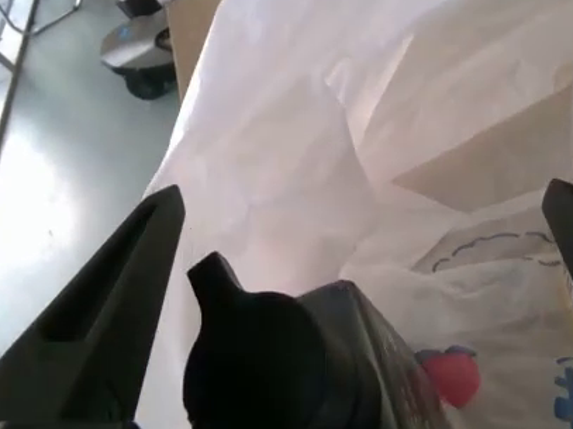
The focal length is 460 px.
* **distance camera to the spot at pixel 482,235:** 20.5 cm
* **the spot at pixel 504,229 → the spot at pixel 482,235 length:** 1.0 cm
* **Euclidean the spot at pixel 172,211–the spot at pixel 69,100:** 220.4 cm
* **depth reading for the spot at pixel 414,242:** 21.3 cm
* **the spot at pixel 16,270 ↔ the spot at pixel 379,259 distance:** 168.0 cm
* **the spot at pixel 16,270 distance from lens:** 159.6 cm
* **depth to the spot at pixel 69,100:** 206.7 cm
